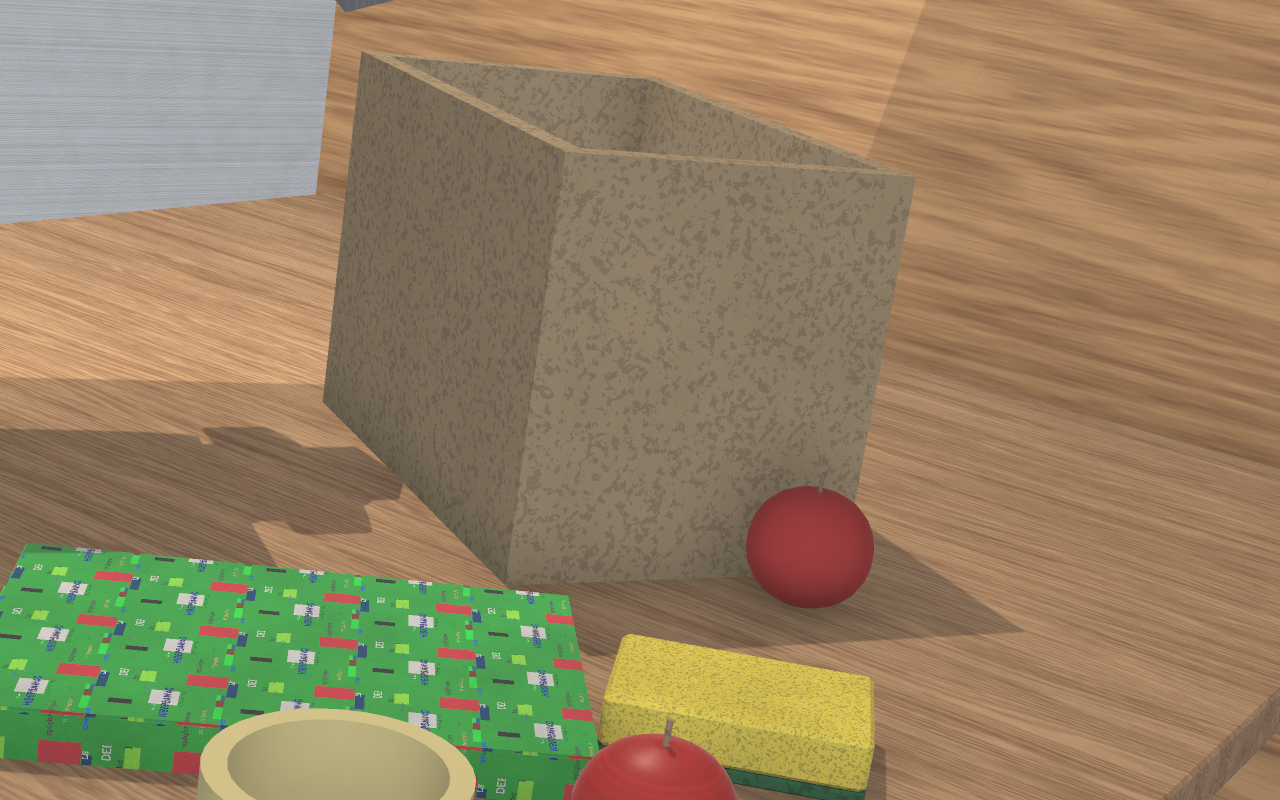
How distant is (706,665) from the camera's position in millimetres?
877

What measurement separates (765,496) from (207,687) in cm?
36.1

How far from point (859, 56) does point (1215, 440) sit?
1.325ft

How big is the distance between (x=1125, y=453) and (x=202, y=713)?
2.741ft

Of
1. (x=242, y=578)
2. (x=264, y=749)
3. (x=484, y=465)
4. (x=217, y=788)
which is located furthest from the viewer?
(x=484, y=465)

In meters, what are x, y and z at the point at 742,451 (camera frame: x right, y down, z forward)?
(0.053, 0.027, 1.049)

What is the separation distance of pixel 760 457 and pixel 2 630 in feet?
1.321

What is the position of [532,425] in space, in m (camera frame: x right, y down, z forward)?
(-0.053, 0.012, 0.990)

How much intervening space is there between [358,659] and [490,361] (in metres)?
0.227

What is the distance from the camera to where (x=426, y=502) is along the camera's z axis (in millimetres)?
1106

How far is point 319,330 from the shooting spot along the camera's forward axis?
142.8 centimetres

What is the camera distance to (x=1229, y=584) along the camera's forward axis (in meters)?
1.184

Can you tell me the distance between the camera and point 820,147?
110.0cm

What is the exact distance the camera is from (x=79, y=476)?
3.512 ft

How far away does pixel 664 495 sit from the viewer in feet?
3.400

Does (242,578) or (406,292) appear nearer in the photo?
(242,578)

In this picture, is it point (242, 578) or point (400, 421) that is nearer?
point (242, 578)

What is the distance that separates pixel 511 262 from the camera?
1.007 metres

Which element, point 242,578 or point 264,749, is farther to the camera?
point 242,578

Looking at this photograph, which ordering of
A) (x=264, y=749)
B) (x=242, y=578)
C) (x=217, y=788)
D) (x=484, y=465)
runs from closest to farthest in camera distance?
(x=217, y=788)
(x=264, y=749)
(x=242, y=578)
(x=484, y=465)

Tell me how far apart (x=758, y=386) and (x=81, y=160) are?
3.576 meters

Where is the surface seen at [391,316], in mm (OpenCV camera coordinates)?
(-142, -48, 1157)

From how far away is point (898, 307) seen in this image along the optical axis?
1602 millimetres
